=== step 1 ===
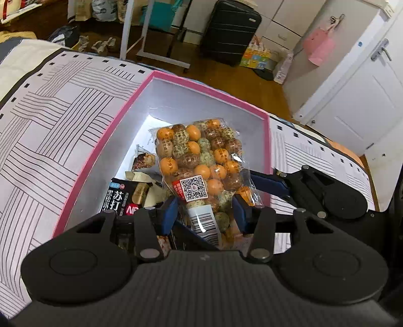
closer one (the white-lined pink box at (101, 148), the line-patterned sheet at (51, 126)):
the white-lined pink box
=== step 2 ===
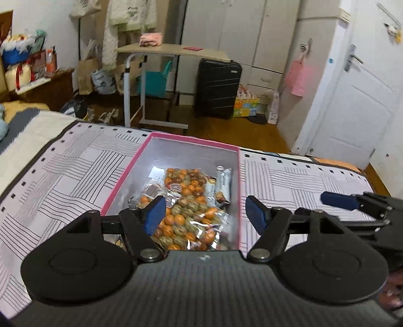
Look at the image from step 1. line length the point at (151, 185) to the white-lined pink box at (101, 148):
82mm
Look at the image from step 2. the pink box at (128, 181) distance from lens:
328mm
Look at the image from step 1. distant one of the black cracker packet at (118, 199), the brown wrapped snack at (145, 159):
the brown wrapped snack
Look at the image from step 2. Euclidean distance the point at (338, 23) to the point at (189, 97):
1461mm
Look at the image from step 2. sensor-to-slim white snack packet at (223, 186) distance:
401mm
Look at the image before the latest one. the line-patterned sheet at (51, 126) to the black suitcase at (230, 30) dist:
1333mm
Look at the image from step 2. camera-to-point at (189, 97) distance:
1737mm
